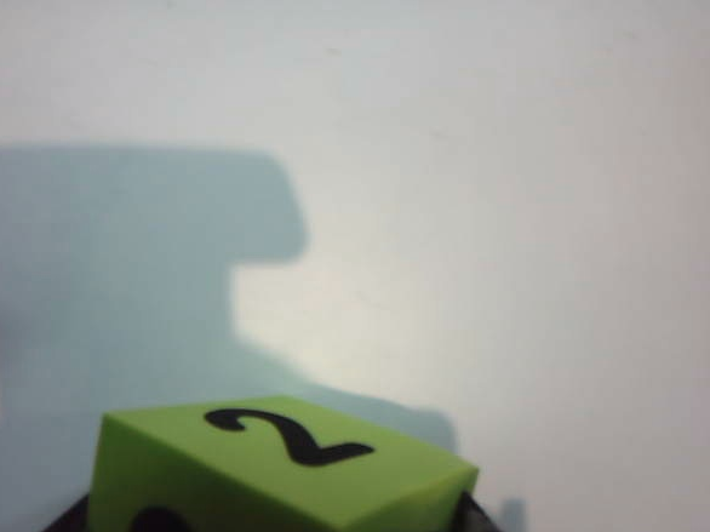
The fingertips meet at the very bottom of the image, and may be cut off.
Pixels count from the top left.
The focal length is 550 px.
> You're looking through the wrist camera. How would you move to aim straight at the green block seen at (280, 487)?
0.3 cm right and 2.2 cm up.
